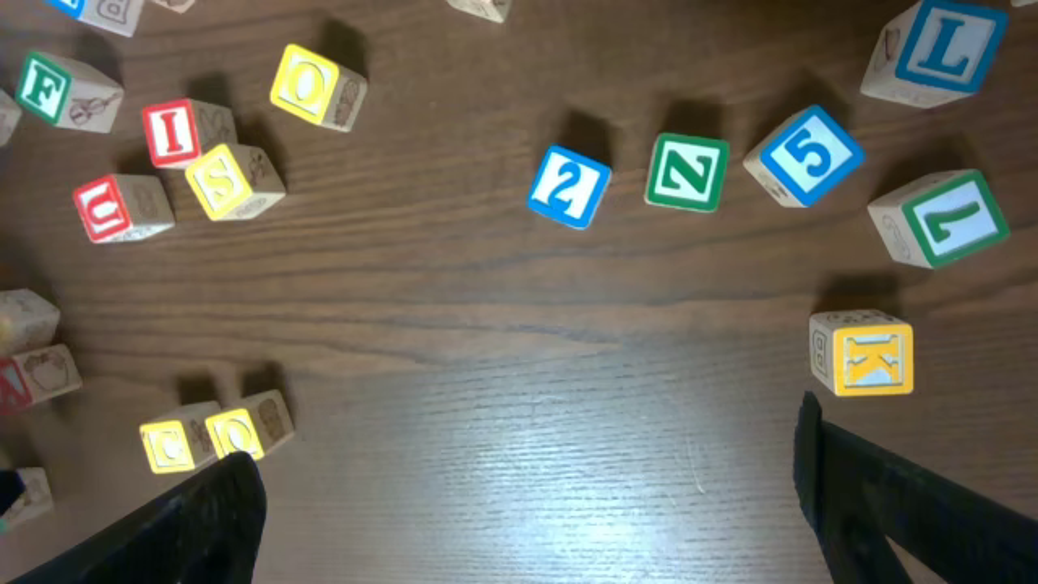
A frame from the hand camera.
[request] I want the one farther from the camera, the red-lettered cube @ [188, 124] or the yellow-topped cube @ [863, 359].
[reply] The red-lettered cube lies farther out.
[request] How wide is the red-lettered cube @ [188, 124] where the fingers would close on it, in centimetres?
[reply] Looks like 2.9 centimetres.
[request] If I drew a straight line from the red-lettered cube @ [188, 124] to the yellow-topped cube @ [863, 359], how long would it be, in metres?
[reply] Around 0.335 metres.
